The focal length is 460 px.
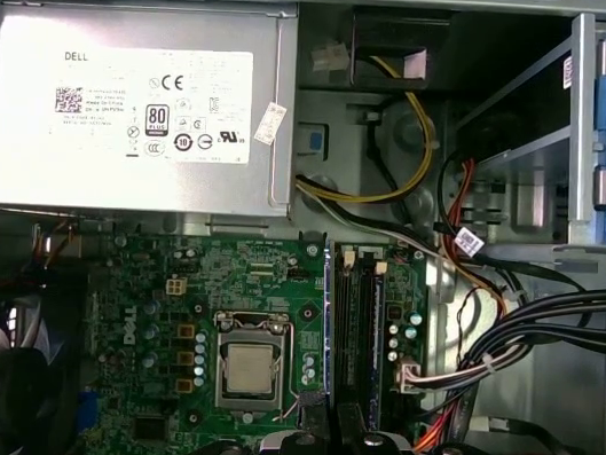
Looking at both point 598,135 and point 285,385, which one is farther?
point 285,385

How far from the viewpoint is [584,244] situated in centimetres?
16.9

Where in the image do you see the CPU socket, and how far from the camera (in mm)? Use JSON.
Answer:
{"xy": [250, 369], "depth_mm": 303}

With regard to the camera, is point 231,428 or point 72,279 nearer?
point 72,279

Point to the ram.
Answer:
(328, 318)

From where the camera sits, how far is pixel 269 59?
0.17 meters

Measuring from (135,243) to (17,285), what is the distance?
102 millimetres

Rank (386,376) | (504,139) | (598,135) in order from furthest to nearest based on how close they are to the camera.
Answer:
(386,376) → (504,139) → (598,135)

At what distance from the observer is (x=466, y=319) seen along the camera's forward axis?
0.32 meters

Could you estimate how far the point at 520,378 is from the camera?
324 mm

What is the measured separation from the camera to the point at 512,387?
0.32 m

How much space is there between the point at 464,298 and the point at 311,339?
112mm

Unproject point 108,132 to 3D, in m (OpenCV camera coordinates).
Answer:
(-0.074, -0.036, 0.171)

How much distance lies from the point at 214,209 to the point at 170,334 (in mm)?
169

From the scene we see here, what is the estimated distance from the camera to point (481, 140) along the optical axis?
26.5 centimetres

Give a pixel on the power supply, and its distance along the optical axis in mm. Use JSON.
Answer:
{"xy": [123, 111], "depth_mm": 171}

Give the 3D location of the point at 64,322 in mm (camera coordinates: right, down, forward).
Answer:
(-131, 52, 248)

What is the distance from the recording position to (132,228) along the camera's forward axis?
31.4 cm

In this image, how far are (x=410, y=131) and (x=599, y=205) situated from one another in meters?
0.17

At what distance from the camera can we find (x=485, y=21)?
0.586 ft
